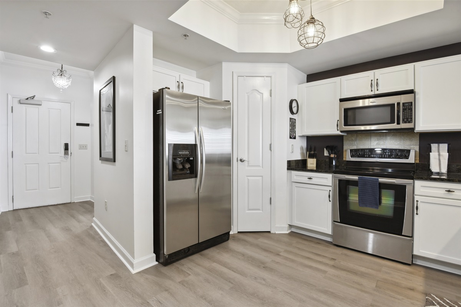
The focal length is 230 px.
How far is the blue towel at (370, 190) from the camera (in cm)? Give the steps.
Edges: (368, 176), (368, 207)
Actual size ~ 35.7 cm
Apparent size = 207 - 176 = 31 px
Distance = focal length * actual size / apparent size = 230 * 35.7 / 31 = 264.9 cm
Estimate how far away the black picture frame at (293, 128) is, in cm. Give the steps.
Edges: (292, 118), (292, 139)
Actual size ~ 32.6 cm
Apparent size = 139 - 118 = 21 px
Distance = focal length * actual size / apparent size = 230 * 32.6 / 21 = 357.0 cm
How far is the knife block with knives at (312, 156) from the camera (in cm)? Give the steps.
Edges: (310, 145), (309, 169)
Actual size ~ 38.6 cm
Apparent size = sqrt((310 - 309)**2 + (169 - 145)**2) = 24 px
Distance = focal length * actual size / apparent size = 230 * 38.6 / 24 = 369.9 cm
